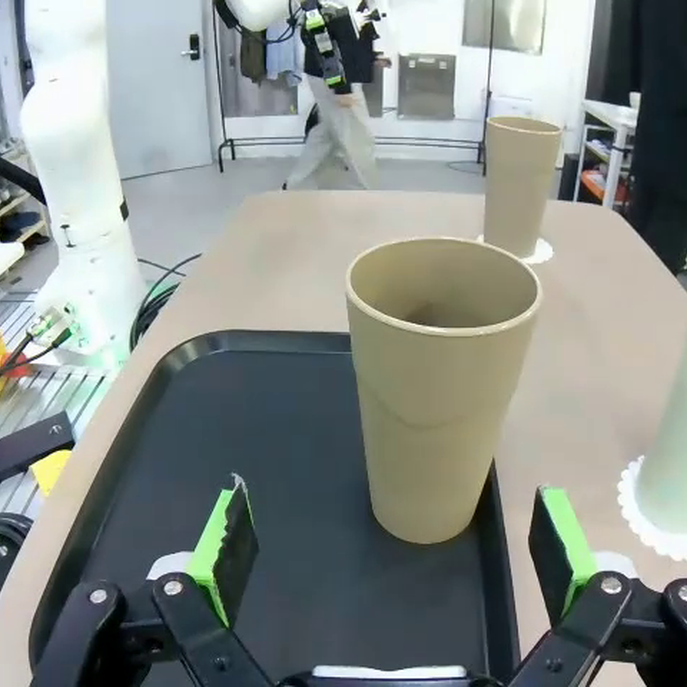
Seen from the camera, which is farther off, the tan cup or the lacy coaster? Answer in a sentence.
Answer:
The lacy coaster is farther.
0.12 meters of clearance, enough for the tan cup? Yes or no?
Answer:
yes
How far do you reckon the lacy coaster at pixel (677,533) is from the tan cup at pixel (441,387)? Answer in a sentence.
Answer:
It's about 0.213 meters.
